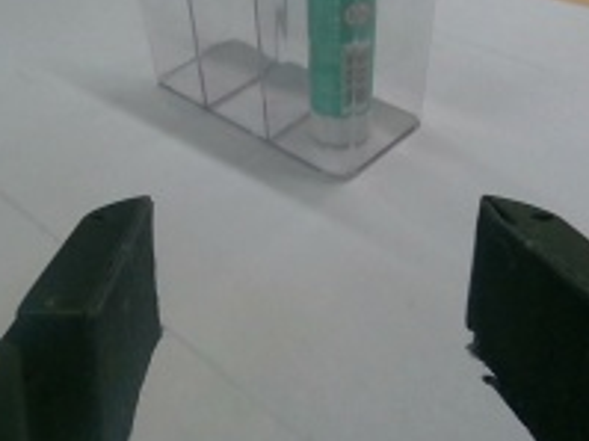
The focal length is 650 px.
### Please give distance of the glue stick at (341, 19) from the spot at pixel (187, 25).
Roughly 90 millimeters.

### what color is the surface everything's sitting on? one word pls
White

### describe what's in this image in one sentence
A clear plastic holder with dividers stands on a white surface with a green and white tube in one compartment, seen between two dark gripper fingers.

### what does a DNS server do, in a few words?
Translates domain names into IP addresses

